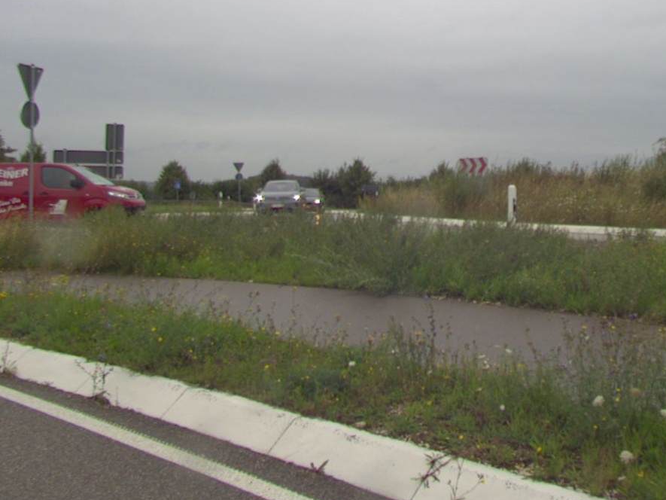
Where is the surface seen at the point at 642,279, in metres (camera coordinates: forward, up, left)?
(6.98, -0.29, -2.96)

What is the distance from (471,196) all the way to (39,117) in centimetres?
1313

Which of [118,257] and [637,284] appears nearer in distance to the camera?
[637,284]

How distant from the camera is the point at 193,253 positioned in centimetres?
1212

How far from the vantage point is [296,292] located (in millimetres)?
9515

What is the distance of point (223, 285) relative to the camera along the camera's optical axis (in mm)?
10417

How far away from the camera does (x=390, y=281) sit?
8.99m

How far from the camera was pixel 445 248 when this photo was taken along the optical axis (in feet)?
31.3

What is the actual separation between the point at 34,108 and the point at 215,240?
24.1ft

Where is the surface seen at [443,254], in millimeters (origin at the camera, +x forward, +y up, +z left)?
(9337, -64, -1389)

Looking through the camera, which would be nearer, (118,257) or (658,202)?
(118,257)

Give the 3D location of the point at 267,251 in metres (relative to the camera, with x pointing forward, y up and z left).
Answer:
(11.58, 0.00, 0.97)

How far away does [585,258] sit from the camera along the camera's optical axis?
8525 millimetres

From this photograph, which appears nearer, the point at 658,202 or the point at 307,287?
the point at 307,287

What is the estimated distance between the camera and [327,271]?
404 inches

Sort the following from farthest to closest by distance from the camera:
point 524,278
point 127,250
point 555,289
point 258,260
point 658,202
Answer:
1. point 658,202
2. point 127,250
3. point 258,260
4. point 524,278
5. point 555,289

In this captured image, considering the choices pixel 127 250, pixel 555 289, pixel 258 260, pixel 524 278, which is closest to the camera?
pixel 555 289

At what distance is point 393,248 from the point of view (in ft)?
30.0

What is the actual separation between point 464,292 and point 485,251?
2.54 ft

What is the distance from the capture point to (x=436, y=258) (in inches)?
358

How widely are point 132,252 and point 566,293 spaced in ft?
23.0

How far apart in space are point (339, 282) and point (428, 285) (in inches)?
47.5

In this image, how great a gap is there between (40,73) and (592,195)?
15673mm
